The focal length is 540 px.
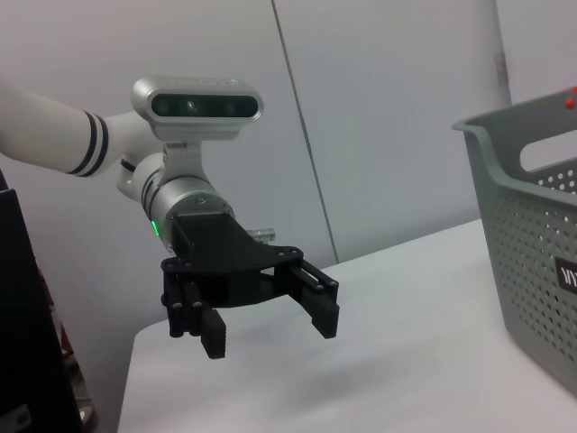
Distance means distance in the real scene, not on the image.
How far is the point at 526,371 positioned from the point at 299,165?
16.85 inches

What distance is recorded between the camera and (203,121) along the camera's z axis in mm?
409

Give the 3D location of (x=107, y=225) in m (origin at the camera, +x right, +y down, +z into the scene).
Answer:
(-0.255, 0.010, 0.752)

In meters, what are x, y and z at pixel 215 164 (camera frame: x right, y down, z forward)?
(-0.109, -0.075, 0.755)

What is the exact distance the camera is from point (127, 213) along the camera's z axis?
0.75 meters

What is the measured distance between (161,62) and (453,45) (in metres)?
0.40

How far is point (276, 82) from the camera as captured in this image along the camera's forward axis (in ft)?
2.43

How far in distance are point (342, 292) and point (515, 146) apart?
285 millimetres

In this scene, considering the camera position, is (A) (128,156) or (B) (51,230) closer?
(A) (128,156)

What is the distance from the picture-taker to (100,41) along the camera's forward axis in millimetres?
696

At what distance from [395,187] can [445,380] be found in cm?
39.7

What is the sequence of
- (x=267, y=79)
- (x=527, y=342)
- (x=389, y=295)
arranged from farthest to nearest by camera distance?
(x=267, y=79) > (x=389, y=295) > (x=527, y=342)

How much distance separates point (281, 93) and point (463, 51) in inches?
10.29

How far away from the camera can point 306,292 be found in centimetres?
37.8

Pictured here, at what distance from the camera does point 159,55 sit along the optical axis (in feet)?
2.33

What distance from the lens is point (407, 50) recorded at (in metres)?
0.75

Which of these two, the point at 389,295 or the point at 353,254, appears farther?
the point at 353,254

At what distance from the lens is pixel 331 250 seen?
2.669ft

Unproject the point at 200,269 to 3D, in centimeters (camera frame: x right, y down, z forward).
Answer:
(-6.2, 3.4, 36.6)

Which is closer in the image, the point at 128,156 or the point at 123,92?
the point at 128,156

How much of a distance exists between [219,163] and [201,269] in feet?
1.34

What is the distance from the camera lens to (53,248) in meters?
0.75

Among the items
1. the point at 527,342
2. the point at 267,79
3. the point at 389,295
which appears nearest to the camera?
the point at 527,342
